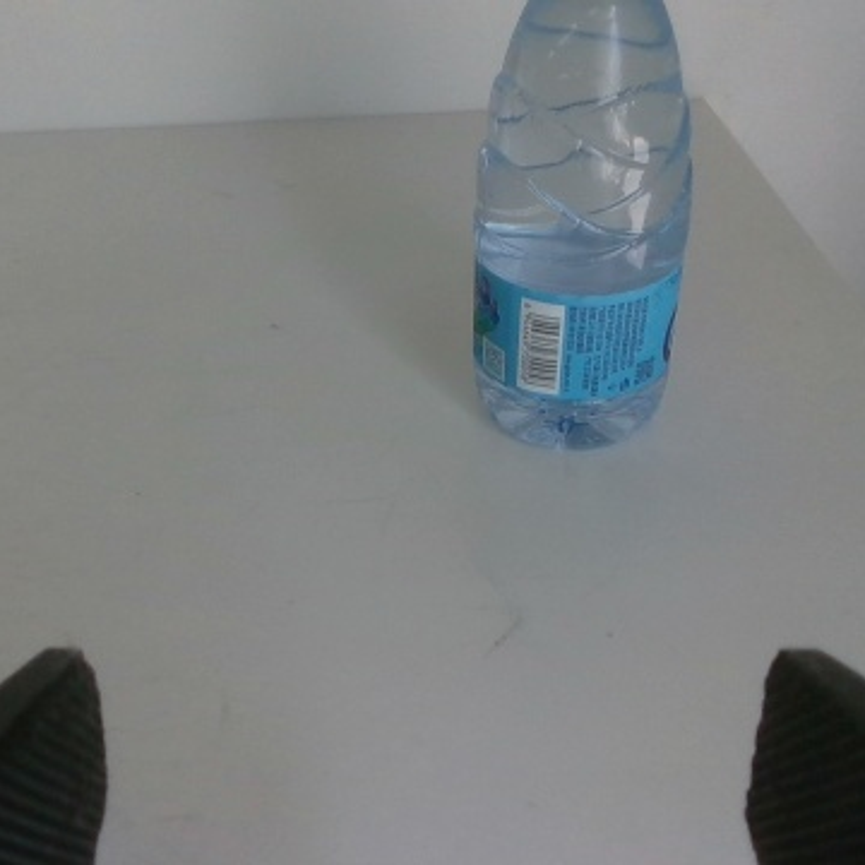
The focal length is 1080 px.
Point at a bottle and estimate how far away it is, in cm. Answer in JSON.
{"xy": [585, 147], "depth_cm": 30.7}
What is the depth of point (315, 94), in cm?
60.9
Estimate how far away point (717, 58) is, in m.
0.61
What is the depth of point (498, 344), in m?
0.34
